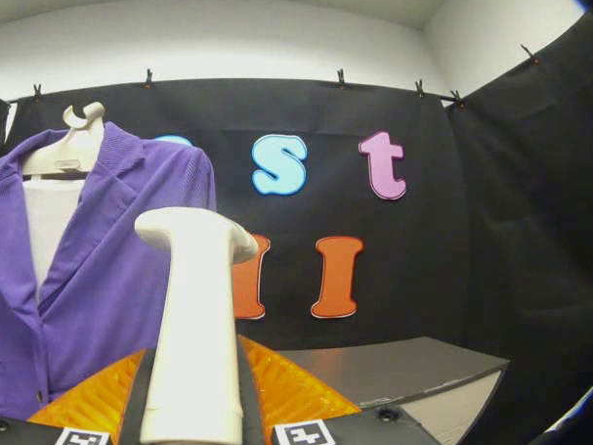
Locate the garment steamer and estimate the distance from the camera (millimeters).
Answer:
(193, 315), 116 millimeters

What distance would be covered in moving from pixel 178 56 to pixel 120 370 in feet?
6.665

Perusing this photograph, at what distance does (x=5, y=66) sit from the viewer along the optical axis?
129.3 cm

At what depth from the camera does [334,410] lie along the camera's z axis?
0.085 metres

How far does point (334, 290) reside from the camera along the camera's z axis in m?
1.090

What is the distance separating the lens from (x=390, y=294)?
3.698 ft

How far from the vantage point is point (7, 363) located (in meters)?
0.272

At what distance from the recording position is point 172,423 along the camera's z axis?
70 mm

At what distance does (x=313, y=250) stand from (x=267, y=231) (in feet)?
0.577

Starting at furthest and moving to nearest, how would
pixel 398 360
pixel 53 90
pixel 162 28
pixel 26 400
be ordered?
pixel 162 28 > pixel 53 90 > pixel 398 360 > pixel 26 400

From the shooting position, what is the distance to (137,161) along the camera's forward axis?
0.399 meters

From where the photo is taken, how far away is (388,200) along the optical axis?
46.46 inches

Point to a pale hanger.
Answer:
[69,149]

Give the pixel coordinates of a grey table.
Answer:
[401, 369]

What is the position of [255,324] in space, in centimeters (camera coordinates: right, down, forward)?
(-12.2, 39.5, 103.4)

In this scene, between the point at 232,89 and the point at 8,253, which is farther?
the point at 232,89

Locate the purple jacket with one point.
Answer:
(69, 276)

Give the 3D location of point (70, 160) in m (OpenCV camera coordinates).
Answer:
(-0.332, -0.110, 0.385)

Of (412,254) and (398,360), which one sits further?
(412,254)

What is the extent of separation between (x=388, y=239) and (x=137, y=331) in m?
0.979

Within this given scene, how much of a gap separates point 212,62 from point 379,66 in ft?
3.734
